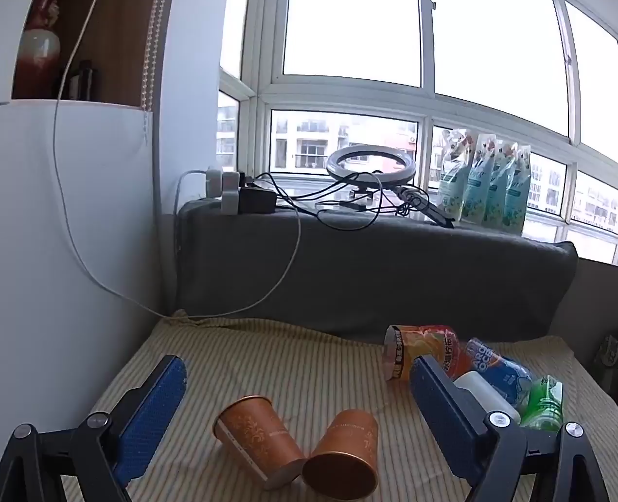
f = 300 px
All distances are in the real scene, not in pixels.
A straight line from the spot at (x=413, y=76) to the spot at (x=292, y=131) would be 0.60 metres long.
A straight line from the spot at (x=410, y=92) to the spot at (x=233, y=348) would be 1.21 metres long.
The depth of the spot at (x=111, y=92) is 0.43 metres.
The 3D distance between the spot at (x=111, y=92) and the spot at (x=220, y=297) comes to 0.48 metres.
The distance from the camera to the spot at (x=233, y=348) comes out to 0.45 metres.
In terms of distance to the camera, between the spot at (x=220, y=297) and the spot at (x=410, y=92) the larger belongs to the spot at (x=410, y=92).
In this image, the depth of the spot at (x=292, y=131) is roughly 1.25 metres.
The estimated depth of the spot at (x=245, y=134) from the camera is 1.17 metres.
